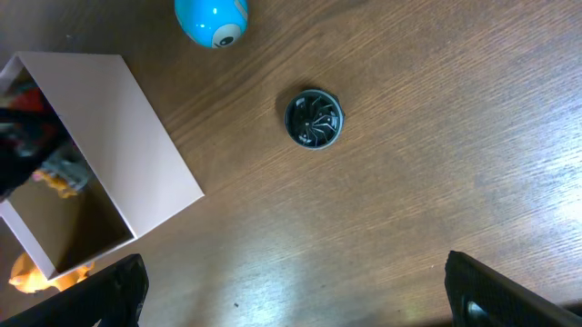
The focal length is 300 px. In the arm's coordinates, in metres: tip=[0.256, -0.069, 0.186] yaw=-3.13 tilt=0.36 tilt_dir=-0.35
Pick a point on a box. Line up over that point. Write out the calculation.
Box: pixel (118, 136)
Going straight down, the gripper lands at: (360, 140)
Error right in the picture ≈ -0.222 m
Error up in the picture ≈ -0.001 m
Picture right, in the arm's axes = (cos(yaw), sin(yaw)) = (cos(-3.13), sin(-3.13)) = (-1.000, -0.012)
Picture up, in the arm's axes = (-sin(yaw), cos(yaw)) = (0.012, -1.000)
Move = error right × picture right + error up × picture up = -0.222 × (-1.000, -0.012) + (-0.001) × (0.012, -1.000) = (0.222, 0.004) m
Goal = tip + move = (0.256, -0.069) + (0.222, 0.004) = (0.478, -0.065) m
Length of the move = √(0.222² + 0.004²) = 0.222 m
Lined up to begin with (within 0.02 m)? 0.222 ≥ 0.02, so no
